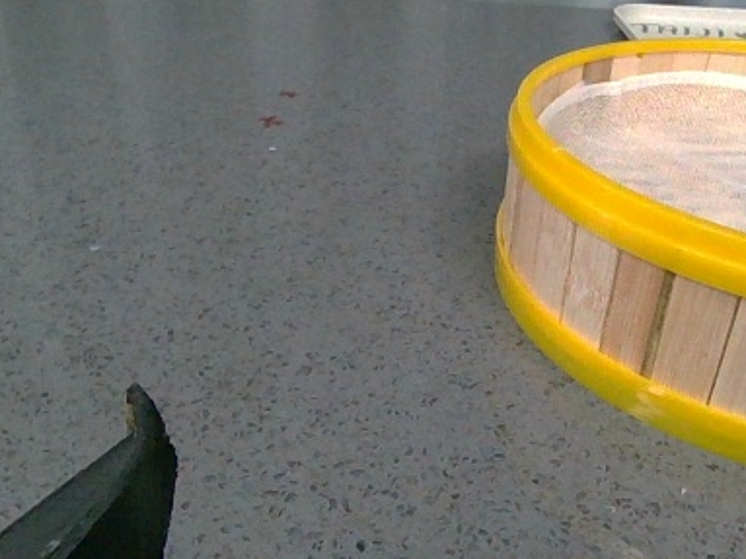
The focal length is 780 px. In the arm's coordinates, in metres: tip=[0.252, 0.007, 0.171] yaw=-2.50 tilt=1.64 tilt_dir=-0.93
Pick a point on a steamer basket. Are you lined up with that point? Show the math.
Steamer basket: at (731, 337)
Spot straight below the gripper: below the image
Offset right in the image ≈ 0.074 m
Offset up in the image ≈ 0.096 m
Image right, in the arm's axes = (cos(yaw), sin(yaw)) = (cos(-2.50), sin(-2.50)) = (-0.801, -0.598)
Image up, in the arm's axes = (-sin(yaw), cos(yaw)) = (0.598, -0.801)
Move = offset right × image right + offset up × image up = 0.074 × (-0.801, -0.598) + 0.096 × (0.598, -0.801) = (-0.002, -0.121) m
Target = tip + move = (0.252, 0.007) + (-0.002, -0.121) = (0.250, -0.114) m
Length of the move = √((-0.002)² + (-0.121)²) = 0.121 m
Lined up (within 0.02 m)? 0.121 ≥ 0.02, so no
